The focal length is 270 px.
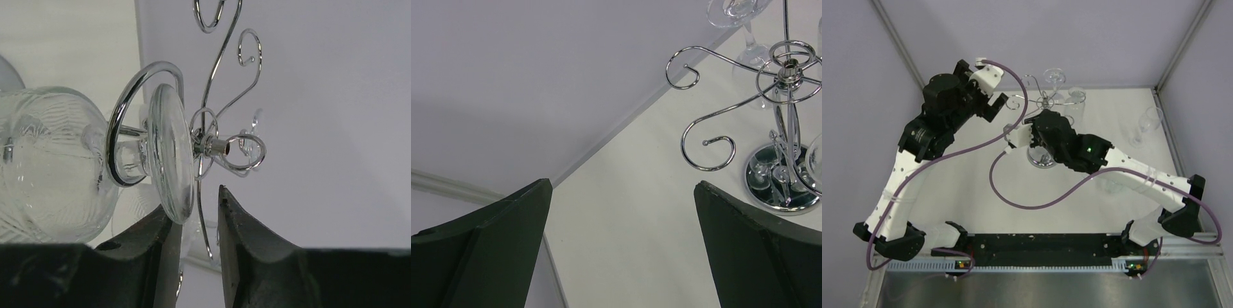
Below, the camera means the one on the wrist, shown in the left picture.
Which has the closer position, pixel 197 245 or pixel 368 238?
pixel 368 238

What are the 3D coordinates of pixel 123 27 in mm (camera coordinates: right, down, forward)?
(-169, -258, 547)

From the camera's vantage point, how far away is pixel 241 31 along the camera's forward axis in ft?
1.776

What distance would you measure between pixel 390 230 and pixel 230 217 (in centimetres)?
64.5

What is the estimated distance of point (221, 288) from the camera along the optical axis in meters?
0.767

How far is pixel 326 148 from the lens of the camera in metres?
0.568

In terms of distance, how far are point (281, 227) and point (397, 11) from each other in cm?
51.5

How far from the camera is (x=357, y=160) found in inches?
21.70

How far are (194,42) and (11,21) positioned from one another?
335 mm

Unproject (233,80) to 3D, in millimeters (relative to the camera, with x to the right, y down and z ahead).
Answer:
(62, -163, 588)

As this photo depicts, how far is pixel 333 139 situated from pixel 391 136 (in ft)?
0.337

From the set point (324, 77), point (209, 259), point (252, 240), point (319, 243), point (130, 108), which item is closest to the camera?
point (252, 240)

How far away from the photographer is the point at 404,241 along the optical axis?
578 mm

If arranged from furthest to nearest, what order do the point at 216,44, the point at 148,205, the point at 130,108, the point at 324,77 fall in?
the point at 148,205, the point at 130,108, the point at 216,44, the point at 324,77

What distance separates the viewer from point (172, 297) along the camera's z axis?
0.108 meters

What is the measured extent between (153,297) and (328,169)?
588mm

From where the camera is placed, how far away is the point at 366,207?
583mm

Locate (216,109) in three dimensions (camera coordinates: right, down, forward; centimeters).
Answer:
(2.6, -10.5, 63.3)

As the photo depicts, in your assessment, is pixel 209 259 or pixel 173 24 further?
pixel 209 259

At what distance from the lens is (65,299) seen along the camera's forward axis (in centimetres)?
3.3

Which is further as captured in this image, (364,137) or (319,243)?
(319,243)

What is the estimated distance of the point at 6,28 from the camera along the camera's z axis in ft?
1.154

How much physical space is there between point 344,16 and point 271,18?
126 millimetres
